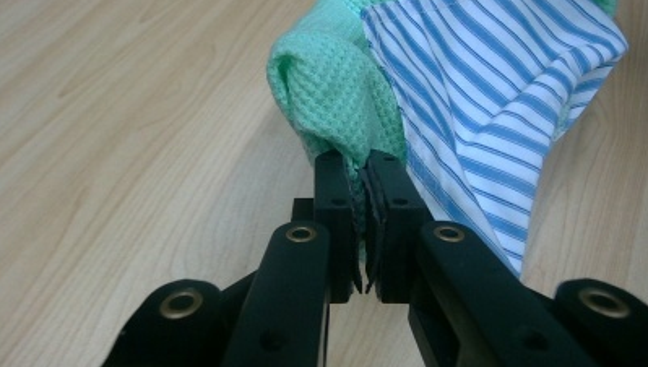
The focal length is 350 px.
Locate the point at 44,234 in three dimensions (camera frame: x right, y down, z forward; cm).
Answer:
(-14.9, 2.7, 18.9)

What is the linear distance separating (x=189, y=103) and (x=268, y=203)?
8.8 centimetres

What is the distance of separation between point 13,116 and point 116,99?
63 millimetres

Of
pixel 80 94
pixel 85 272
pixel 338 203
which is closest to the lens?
pixel 338 203

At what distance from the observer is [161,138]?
0.696 feet

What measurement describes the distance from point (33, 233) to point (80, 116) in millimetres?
76

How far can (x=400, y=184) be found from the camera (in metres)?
0.085

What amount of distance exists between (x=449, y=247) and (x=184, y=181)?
0.552 ft

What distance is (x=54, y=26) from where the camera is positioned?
25.5 cm

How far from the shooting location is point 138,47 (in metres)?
0.244

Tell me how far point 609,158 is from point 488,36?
0.428 feet

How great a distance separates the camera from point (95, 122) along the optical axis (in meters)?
0.219

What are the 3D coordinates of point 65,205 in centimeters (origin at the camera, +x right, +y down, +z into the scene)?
(-14.3, 1.2, 19.6)

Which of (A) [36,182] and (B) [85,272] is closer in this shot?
(B) [85,272]

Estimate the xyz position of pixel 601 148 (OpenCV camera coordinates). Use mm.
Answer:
(161, -20, 200)

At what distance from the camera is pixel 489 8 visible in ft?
0.418

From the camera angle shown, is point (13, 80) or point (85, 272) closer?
point (85, 272)

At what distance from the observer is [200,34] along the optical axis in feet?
0.812

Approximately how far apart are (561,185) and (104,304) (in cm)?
24.5

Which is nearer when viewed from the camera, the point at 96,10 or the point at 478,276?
the point at 478,276

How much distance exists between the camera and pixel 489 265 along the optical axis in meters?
0.062

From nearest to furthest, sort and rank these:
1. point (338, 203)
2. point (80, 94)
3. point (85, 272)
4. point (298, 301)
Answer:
point (298, 301), point (338, 203), point (85, 272), point (80, 94)

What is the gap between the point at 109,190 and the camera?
199 mm
